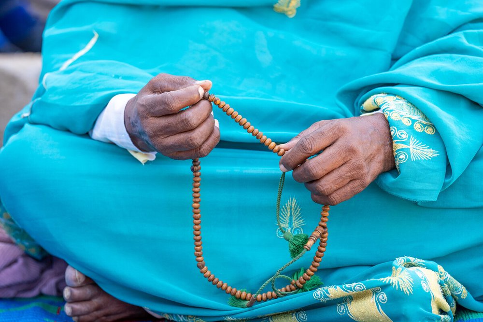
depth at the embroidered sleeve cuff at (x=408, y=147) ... 77.5 centimetres
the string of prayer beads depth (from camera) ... 79.6 centimetres
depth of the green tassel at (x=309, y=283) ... 80.2 centimetres
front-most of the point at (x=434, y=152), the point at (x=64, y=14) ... the point at (x=434, y=152)
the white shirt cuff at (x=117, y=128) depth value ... 83.5 centimetres
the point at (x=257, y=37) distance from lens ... 94.0 centimetres
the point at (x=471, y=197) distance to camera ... 80.3 centimetres
